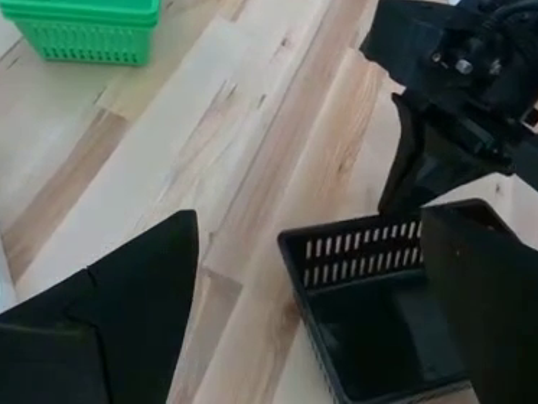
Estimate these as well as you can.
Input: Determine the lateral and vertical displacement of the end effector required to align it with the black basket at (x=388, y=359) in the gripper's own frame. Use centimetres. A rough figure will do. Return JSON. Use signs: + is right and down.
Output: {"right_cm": 7, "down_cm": 18}
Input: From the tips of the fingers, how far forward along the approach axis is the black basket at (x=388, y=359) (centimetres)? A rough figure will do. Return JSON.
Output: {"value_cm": 14}
